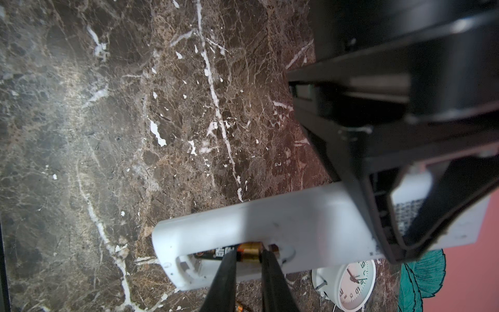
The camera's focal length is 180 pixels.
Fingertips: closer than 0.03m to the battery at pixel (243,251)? Yes
